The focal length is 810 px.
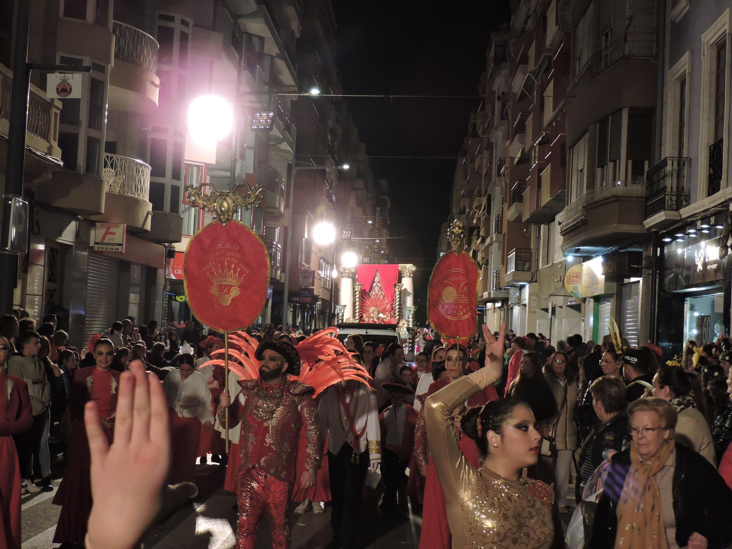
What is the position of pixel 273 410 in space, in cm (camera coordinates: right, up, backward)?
(-72, -105, -622)

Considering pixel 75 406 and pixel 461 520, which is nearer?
pixel 461 520

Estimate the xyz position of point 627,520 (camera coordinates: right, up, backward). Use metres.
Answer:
(1.35, -1.27, -4.16)

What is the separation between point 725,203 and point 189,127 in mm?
17913

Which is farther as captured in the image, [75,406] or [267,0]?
[267,0]

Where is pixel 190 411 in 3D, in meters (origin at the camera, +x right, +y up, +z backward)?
(-2.15, -1.68, -9.85)

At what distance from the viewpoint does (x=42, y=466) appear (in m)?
9.55

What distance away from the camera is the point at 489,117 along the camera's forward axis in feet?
188

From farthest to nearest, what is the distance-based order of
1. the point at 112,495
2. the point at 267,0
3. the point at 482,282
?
1. the point at 482,282
2. the point at 267,0
3. the point at 112,495

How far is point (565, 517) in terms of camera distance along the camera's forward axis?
8906 millimetres

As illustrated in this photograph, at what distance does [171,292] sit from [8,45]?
651 inches

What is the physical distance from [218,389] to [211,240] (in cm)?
311

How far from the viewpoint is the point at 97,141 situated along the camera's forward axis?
19.3 m

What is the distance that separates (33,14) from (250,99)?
20138mm

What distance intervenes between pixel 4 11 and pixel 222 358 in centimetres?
977

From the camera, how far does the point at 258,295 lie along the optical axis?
8.34 metres

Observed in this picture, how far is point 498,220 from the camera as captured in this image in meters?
50.5

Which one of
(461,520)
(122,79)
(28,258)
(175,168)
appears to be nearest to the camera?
(461,520)

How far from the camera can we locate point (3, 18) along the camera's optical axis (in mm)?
15523

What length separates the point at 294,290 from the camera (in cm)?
5312

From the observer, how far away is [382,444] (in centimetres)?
984

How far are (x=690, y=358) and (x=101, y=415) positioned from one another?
8844 millimetres

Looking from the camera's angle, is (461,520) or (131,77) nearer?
(461,520)
